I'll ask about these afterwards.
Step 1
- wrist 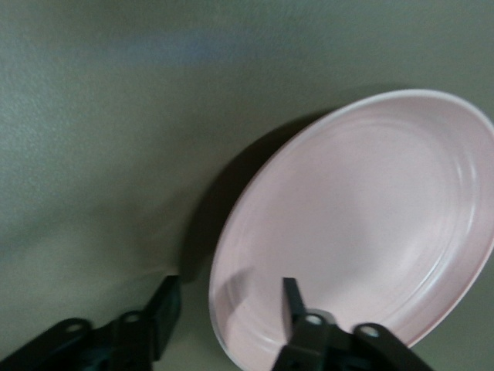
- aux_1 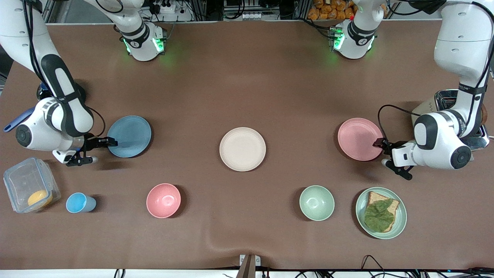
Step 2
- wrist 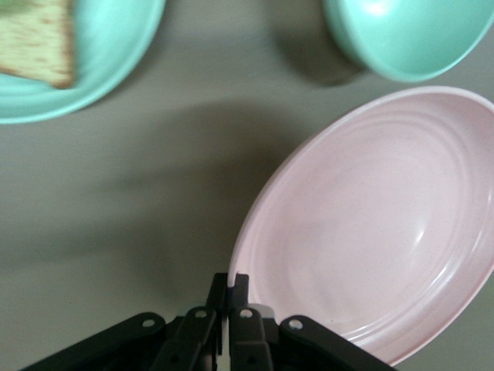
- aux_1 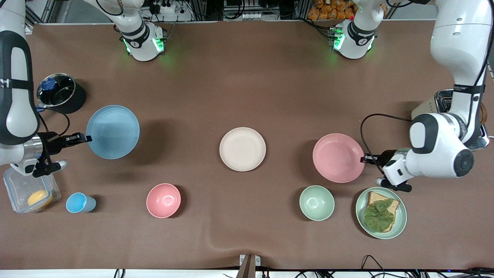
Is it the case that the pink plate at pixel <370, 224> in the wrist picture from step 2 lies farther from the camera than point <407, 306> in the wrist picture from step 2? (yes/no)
no

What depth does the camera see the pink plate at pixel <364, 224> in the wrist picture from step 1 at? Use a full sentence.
The pink plate at pixel <364, 224> in the wrist picture from step 1 appears at a camera distance of 18.8 cm.

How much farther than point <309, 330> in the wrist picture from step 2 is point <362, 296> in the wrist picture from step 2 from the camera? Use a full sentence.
Point <362, 296> in the wrist picture from step 2 sits deeper in the scene than point <309, 330> in the wrist picture from step 2, by 8.5 cm.

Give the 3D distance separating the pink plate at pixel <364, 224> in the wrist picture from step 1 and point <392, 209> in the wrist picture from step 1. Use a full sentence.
The actual distance between the pink plate at pixel <364, 224> in the wrist picture from step 1 and point <392, 209> in the wrist picture from step 1 is close to 2.2 cm.

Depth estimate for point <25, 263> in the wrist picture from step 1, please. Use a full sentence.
As far as I can tell, point <25, 263> in the wrist picture from step 1 is 13.4 cm from the camera.

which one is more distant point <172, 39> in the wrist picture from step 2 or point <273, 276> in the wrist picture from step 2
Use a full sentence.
Checking point <172, 39> in the wrist picture from step 2 against point <273, 276> in the wrist picture from step 2, the farther from the camera turns out to be point <172, 39> in the wrist picture from step 2.

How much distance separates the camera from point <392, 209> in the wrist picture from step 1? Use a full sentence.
Point <392, 209> in the wrist picture from step 1 has a depth from the camera of 19.1 cm.

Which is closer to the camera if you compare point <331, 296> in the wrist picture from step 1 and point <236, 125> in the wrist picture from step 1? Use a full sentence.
Of point <331, 296> in the wrist picture from step 1 and point <236, 125> in the wrist picture from step 1, the camera is closer to point <236, 125> in the wrist picture from step 1.

